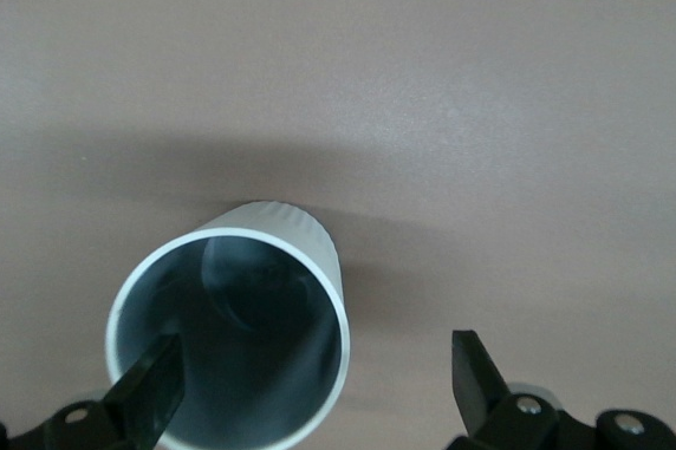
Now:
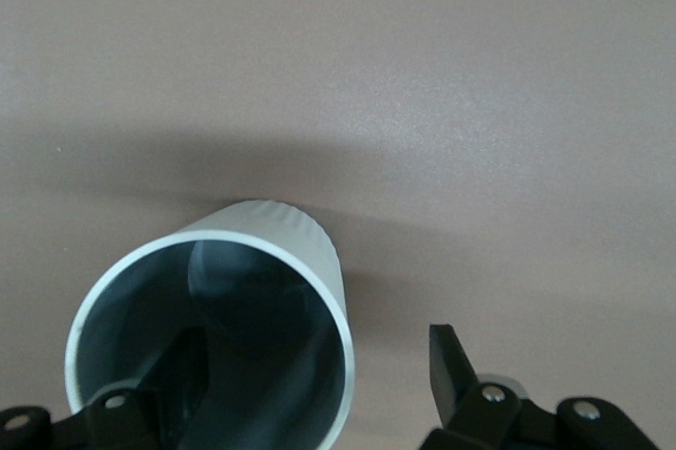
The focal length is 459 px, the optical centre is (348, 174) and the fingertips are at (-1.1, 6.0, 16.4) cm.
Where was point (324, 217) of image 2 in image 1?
[323, 216]
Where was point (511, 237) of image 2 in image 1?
[493, 232]
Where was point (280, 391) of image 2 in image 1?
[286, 369]
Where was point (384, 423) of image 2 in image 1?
[379, 400]
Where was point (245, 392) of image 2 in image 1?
[255, 370]
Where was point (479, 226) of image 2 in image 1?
[464, 222]
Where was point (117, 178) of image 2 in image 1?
[137, 183]
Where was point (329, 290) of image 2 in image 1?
[330, 281]
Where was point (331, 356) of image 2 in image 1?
[329, 340]
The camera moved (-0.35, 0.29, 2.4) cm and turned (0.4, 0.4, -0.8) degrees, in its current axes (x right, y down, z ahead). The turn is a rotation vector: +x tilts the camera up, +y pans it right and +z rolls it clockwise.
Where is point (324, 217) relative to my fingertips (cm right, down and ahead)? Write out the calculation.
In image 1: (323, 216)
Lens distortion: small
Without the rotation = (323, 216) rotated by (-0.4, -0.4, 0.8) degrees = (319, 219)
Shift in x = 319 - 324 = -5 px, too small to triangulate
Depth by eye ≈ 22.3 cm
Right of the camera = (x - centre x) · depth / focal length = (324 - 348) · 22.3 / 459 = -1.2 cm
Down from the camera = (y - centre y) · depth / focal length = (217 - 174) · 22.3 / 459 = 2.1 cm
Offset = (right, down, depth) - fingertips = (-1.2, 2.1, 22.3) - (-1.1, 6.0, 16.4) = (-0.1, -3.9, 5.9) cm
Between the fingers? no
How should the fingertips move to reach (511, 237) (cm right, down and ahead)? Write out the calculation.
In image 1: (493, 232)
Lens distortion: small
Without the rotation = (493, 232) rotated by (-0.4, -0.4, 0.8) degrees = (489, 237)
Shift in x = 489 - 511 = -22 px
Pixels from centre = 489 - 348 = 141 px
Depth = (focal length · move right - pixels from centre · move ahead) / shift = (459 · (-0.35) - 141 · 2.4) / (-22) = (-160.65 - 338.4) / (-22) = -499.05 / (-22) = 22.7 cm
Right of the camera = (x - centre x) · depth / focal length = (511 - 348) · 22.7 / 459 = 8.1 cm
Down from the camera = (y - centre y) · depth / focal length = (237 - 174) · 22.7 / 459 = 3.1 cm
Offset = (right, down, depth) - fingertips = (8.1, 3.1, 22.7) - (-1.1, 6.0, 16.4) = (9.2, -2.9, 6.3) cm
Between the fingers? no
